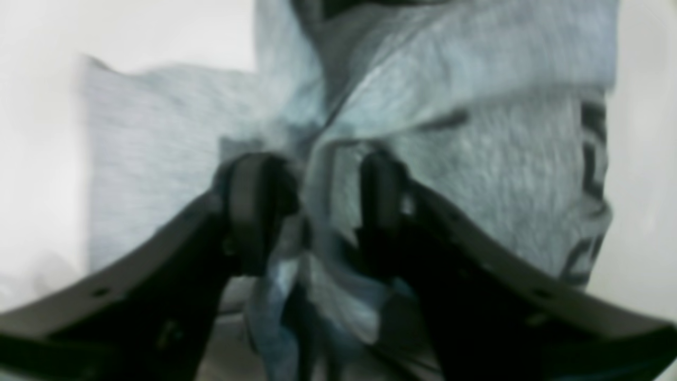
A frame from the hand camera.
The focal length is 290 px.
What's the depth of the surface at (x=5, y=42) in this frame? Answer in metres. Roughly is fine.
0.12
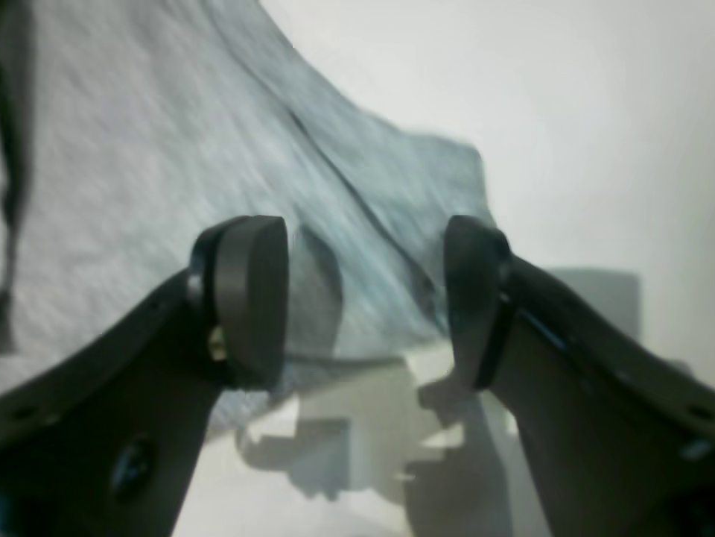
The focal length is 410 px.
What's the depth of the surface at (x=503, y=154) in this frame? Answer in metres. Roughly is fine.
0.13
